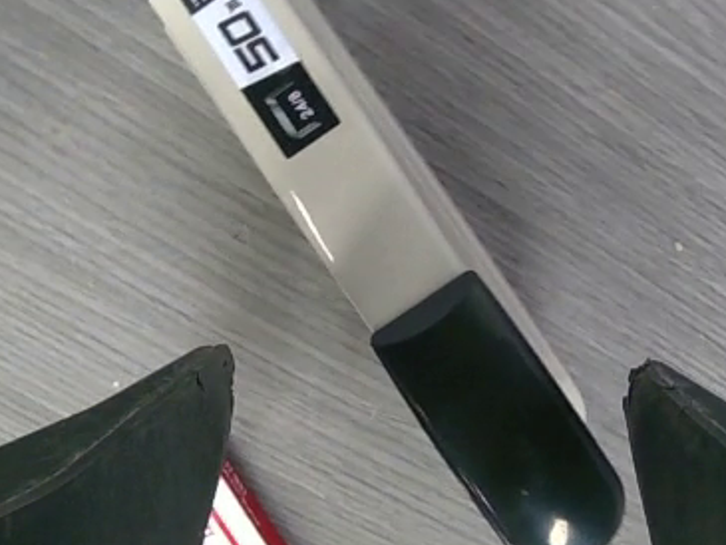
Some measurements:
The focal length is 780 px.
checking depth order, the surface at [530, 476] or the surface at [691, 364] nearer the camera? surface at [530, 476]
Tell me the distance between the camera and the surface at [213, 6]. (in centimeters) 15.5
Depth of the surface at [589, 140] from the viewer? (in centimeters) 19.4
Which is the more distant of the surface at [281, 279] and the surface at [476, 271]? surface at [281, 279]
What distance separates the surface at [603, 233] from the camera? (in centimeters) 19.9
